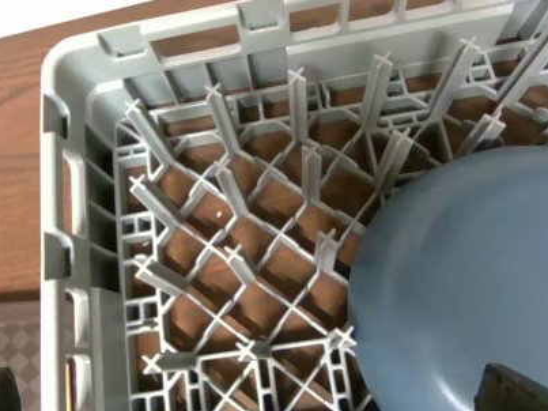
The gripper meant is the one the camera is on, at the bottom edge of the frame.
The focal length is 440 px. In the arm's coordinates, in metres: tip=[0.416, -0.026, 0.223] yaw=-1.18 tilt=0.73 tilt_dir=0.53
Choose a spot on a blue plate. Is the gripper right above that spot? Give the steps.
Blue plate: pixel (529, 300)
Spot straight below the gripper: (294, 386)
Offset right in the picture ≈ 0.119 m
Offset up in the picture ≈ 0.042 m
Picture right, in the arm's axes = (cos(yaw), sin(yaw)) = (cos(-1.18), sin(-1.18)) = (0.381, -0.925)
Picture up, in the arm's axes = (-sin(yaw), cos(yaw)) = (0.925, 0.381)
Move = offset right × picture right + offset up × picture up = 0.119 × (0.381, -0.925) + 0.042 × (0.925, 0.381) = (0.084, -0.094) m
New position = tip + move = (0.416, -0.026) + (0.084, -0.094) = (0.500, -0.120) m
Length of the move = √(0.084² + (-0.094)²) = 0.126 m
Lined up (within 0.02 m)? 0.126 ≥ 0.02, so no
